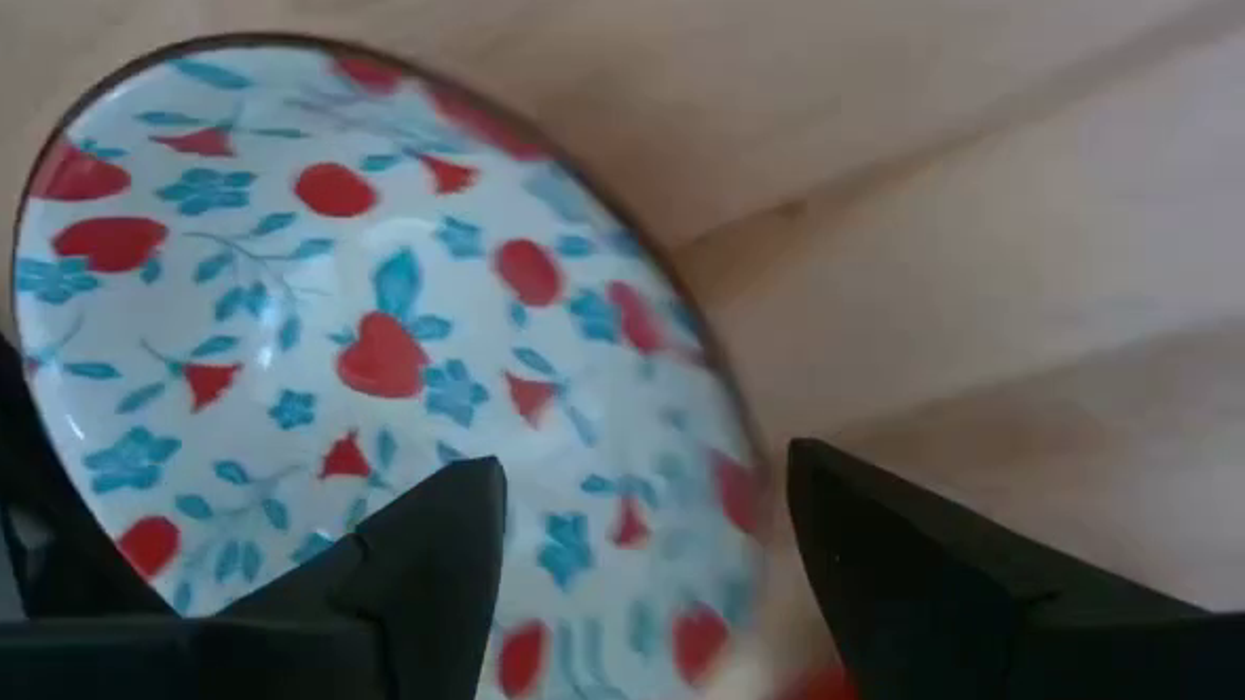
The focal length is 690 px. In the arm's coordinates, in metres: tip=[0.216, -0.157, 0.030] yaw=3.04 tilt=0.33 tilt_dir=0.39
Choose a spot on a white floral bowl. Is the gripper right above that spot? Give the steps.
White floral bowl: pixel (343, 297)
Spot straight below the gripper: (681, 344)
Offset right in the image ≈ -0.074 m
Offset up in the image ≈ 0.006 m
Image right, in the arm's axes = (cos(yaw), sin(yaw)) = (cos(3.04), sin(3.04)) = (-0.995, 0.101)
Image up, in the arm's axes = (-sin(yaw), cos(yaw)) = (-0.101, -0.995)
Move = offset right × image right + offset up × image up = -0.074 × (-0.995, 0.101) + 0.006 × (-0.101, -0.995) = (0.073, -0.013) m
Goal = tip + move = (0.216, -0.157) + (0.073, -0.013) = (0.289, -0.170) m
Distance to move = √(0.073² + (-0.013)²) = 0.074 m
Lined up (within 0.02 m)? 0.074 ≥ 0.02, so no
